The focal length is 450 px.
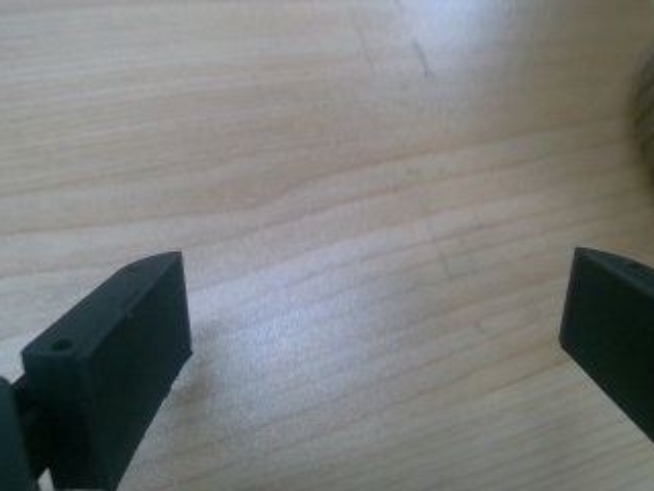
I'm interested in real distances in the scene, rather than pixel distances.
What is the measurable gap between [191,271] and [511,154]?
112 mm

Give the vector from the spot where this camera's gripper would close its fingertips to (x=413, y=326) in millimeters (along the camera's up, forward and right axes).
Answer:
(-15, 11, 14)

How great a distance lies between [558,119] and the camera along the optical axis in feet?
0.530

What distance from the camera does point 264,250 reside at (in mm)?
129

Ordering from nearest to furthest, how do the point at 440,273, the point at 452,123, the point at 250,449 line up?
the point at 250,449
the point at 440,273
the point at 452,123

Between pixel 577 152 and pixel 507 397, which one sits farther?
pixel 577 152

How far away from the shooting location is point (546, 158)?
0.154 meters

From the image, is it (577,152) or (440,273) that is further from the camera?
(577,152)

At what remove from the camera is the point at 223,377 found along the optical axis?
0.375ft

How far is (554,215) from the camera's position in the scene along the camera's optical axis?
144mm

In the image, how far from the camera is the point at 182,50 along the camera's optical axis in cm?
15.5

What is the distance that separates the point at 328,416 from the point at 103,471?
61 mm

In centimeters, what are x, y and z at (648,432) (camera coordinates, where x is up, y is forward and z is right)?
(-3.2, 7.4, 5.5)

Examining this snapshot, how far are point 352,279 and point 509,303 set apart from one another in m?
0.047

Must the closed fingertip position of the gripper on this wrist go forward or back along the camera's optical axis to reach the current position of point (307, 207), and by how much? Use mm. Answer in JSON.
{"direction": "forward", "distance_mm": 22}

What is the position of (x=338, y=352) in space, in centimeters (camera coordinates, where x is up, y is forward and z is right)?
(-2.9, 12.0, 0.3)

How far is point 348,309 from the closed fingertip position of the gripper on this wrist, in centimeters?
1.6

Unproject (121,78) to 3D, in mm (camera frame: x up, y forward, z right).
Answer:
(55, 147, -68)

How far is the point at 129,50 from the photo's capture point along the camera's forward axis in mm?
152

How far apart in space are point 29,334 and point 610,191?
182 millimetres

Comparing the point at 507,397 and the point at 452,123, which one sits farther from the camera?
the point at 452,123

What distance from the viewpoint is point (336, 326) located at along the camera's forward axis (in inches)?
4.82

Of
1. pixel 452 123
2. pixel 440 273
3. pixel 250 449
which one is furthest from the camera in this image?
pixel 452 123

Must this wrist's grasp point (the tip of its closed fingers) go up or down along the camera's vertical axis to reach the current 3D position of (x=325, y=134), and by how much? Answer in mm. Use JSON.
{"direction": "up", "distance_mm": 44}

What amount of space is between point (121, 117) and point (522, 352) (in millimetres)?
141

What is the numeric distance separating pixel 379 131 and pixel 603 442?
112 mm

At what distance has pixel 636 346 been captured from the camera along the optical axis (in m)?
0.076
